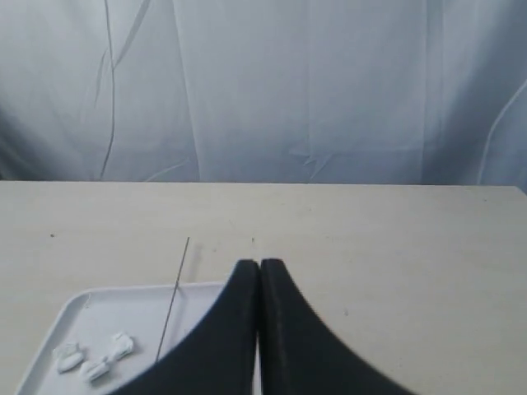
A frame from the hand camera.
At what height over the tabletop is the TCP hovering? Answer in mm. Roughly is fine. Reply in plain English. The tips are 266 mm up.
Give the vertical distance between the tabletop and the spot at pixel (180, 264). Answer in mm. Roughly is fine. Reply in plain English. Its height is 0 mm.
